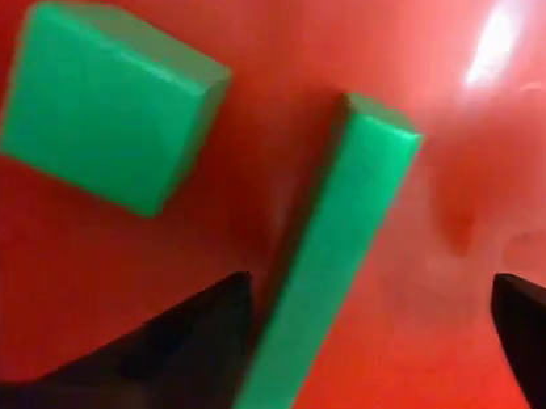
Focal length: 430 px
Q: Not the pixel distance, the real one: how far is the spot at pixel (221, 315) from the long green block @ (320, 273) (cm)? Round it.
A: 2
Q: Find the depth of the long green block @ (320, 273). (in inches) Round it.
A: 4
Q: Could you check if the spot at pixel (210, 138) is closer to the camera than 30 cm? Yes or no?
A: yes
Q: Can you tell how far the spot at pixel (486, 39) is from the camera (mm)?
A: 100
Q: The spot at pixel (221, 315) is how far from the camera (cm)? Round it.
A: 8
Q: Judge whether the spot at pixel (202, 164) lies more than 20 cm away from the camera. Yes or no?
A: no
